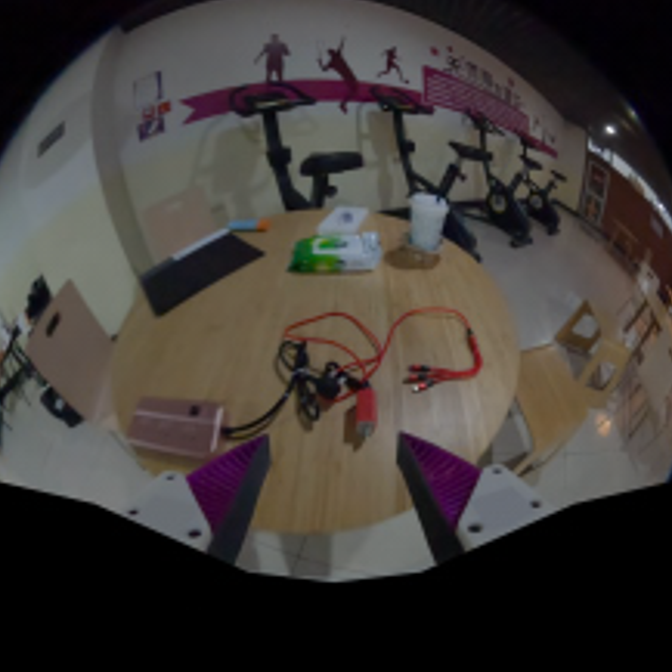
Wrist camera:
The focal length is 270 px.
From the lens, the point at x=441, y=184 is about 168 centimeters away.
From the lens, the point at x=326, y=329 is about 47 centimeters away.
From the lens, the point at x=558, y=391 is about 70 centimeters away.
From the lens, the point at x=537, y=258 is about 227 centimeters away.
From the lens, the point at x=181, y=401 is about 34 centimeters away.
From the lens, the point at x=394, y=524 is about 85 centimeters away.
